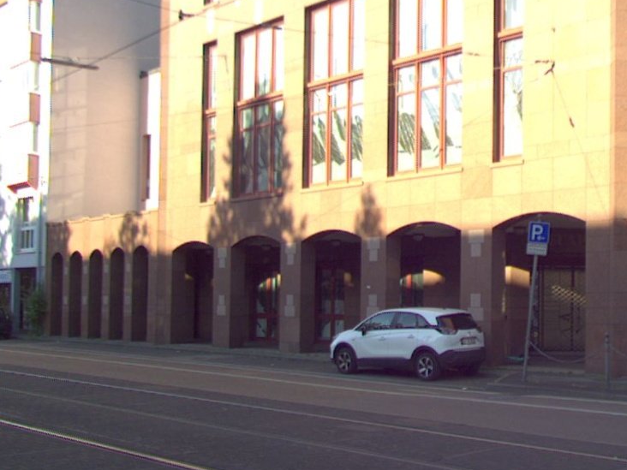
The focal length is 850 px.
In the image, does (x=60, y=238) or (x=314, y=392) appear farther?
(x=60, y=238)

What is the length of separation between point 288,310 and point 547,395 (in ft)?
32.4

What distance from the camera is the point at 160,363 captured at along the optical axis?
3167 cm

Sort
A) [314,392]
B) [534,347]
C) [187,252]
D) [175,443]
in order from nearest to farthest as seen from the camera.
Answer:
[175,443] < [314,392] < [534,347] < [187,252]

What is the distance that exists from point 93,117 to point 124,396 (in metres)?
24.9

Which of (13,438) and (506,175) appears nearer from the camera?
(13,438)

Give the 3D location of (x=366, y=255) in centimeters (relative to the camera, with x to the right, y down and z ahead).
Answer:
(149, 56, 2387)

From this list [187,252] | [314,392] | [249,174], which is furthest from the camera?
[187,252]

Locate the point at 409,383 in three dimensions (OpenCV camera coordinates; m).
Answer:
(2.19, 3.26, 19.08)

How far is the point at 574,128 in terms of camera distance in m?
18.8

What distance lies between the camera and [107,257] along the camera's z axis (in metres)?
35.4

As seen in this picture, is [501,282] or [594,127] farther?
[501,282]

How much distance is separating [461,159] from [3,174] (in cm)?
2933

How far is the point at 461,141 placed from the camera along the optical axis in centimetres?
2131

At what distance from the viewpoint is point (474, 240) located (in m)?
20.7

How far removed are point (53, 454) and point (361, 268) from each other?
14.1 metres

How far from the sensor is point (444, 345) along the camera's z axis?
62.2 feet

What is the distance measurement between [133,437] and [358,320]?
1683 centimetres

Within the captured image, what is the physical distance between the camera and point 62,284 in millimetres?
38381

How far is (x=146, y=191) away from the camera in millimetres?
43048

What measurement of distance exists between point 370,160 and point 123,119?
2189cm

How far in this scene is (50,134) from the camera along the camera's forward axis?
40706 mm

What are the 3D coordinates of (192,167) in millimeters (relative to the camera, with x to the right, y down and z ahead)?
(-4104, -2278, 31018)
